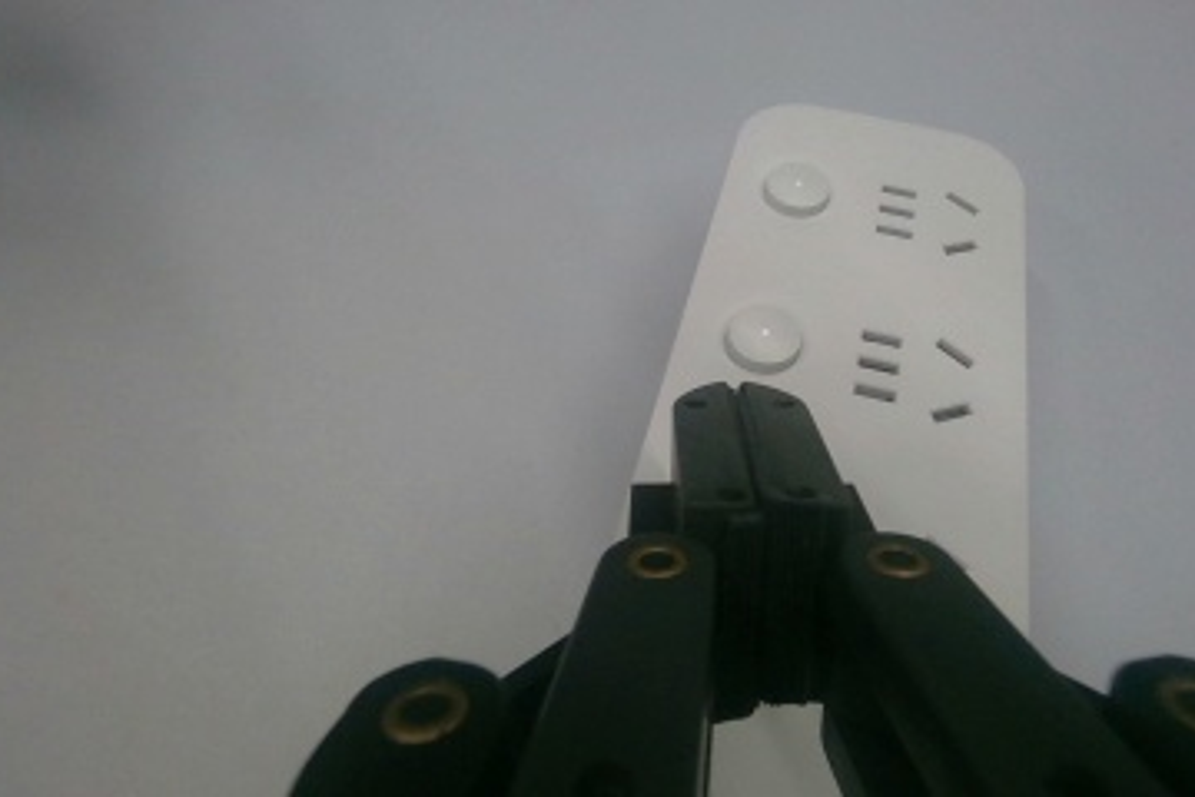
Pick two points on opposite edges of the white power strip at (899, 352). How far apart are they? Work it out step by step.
Real span ≈ 6.7 cm
Edges: (691, 289), (1024, 391)
Span in pixels = √((1024 − 691)² + (391 − 289)²) = 348 px
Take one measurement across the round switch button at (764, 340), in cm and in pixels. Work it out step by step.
Real span ≈ 1.5 cm
Edges: (725, 340), (801, 340)
Span in pixels = 801 − 725 = 76 px
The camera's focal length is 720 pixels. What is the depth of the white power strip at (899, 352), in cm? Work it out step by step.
Depth = focal length × real span ÷ span in pixels = 720 × 6.7 ÷ 348 = 13.9 cm
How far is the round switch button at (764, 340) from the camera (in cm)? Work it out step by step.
Depth = focal length × real span ÷ span in pixels = 720 × 1.5 ÷ 76 = 14.2 cm
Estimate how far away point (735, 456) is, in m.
0.09
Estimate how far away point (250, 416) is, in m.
0.16
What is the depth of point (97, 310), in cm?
17.8
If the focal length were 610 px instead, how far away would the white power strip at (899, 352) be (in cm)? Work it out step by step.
Depth = focal length × real span ÷ span in pixels = 610 × 6.7 ÷ 348 = 11.7 cm
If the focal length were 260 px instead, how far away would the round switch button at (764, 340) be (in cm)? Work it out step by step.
Depth = focal length × real span ÷ span in pixels = 260 × 1.5 ÷ 76 = 5.1 cm
